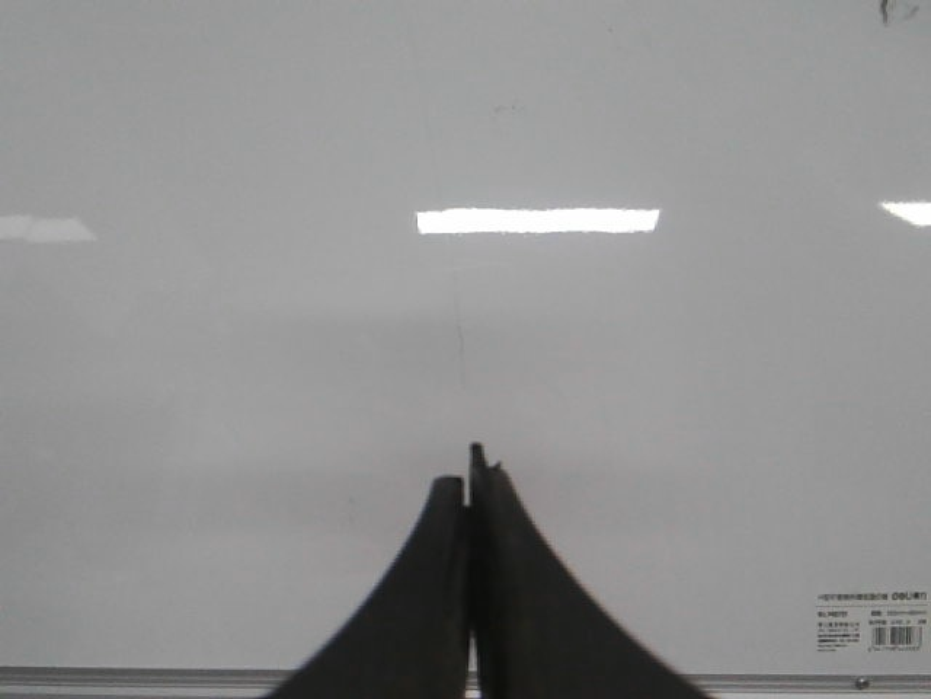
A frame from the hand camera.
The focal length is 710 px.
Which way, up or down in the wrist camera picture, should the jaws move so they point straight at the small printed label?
Down.
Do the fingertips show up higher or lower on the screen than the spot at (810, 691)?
Higher.
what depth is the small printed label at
33.0cm.
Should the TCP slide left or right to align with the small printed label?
Right.
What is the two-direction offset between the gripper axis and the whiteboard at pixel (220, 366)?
11.0cm to the left and 5.4cm down.
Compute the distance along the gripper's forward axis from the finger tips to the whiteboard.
19.2cm.
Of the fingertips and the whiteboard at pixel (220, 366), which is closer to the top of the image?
The whiteboard at pixel (220, 366).
